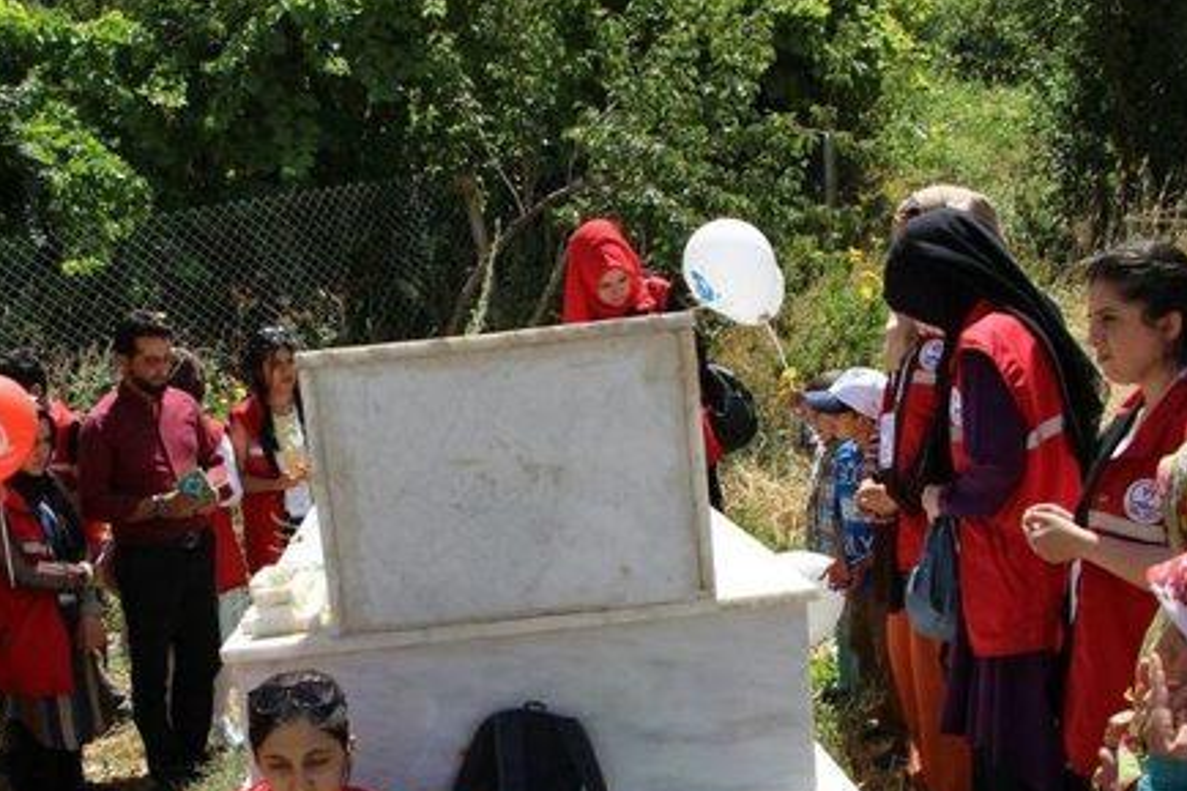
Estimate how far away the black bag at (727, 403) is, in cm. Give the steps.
Endpoints: (713, 362), (743, 449)
Physical size ≈ 34.7 cm
Size in the image = √((743 - 713)² + (449 - 362)²) = 92 px
Focal length ≈ 1590 px
Distance = focal length · physical size / size in the image = 1590 · 34.7 / 92 = 599.7 cm
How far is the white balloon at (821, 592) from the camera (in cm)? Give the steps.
Endpoints: (795, 550), (826, 641)
Physical size ≈ 32.7 cm
Size in the image = √((826 - 795)² + (641 - 550)²) = 96 px
Distance = focal length · physical size / size in the image = 1590 · 32.7 / 96 = 541.6 cm
